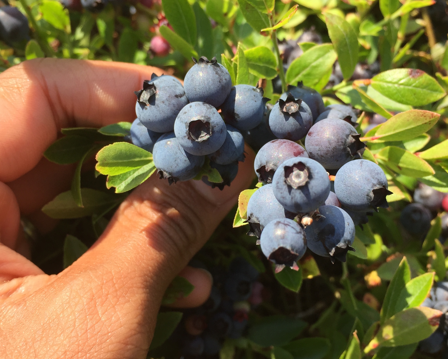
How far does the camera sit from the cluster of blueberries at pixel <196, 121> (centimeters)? 8.2
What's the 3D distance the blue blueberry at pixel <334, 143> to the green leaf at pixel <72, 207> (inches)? 2.7
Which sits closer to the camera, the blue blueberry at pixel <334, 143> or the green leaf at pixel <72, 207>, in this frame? blue blueberry
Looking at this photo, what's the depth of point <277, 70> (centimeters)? 10.7
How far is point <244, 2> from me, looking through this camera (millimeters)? 99
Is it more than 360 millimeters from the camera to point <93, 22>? Nope
